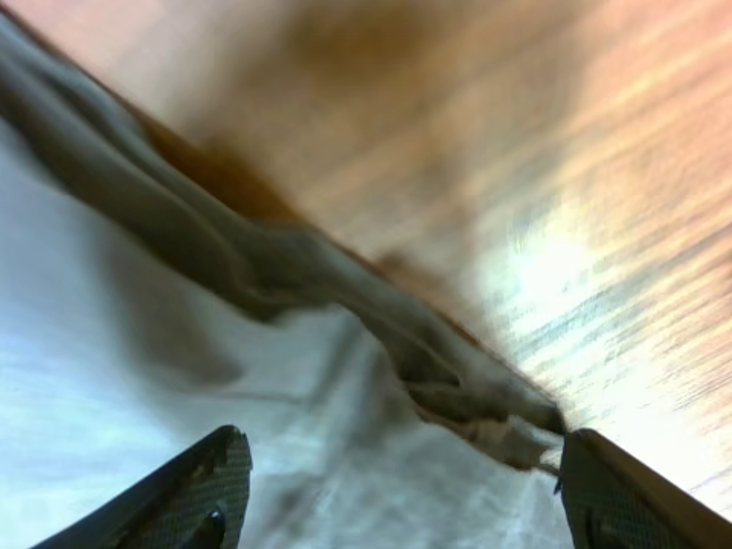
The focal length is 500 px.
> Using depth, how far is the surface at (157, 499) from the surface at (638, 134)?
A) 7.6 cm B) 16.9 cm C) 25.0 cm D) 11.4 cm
D
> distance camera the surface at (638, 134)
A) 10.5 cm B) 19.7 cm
A
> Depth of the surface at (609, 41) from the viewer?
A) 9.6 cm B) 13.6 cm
A
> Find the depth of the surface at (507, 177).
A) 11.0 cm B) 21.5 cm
A
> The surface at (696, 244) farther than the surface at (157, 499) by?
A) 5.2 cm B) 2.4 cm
A
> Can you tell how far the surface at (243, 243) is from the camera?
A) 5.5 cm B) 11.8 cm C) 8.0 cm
B
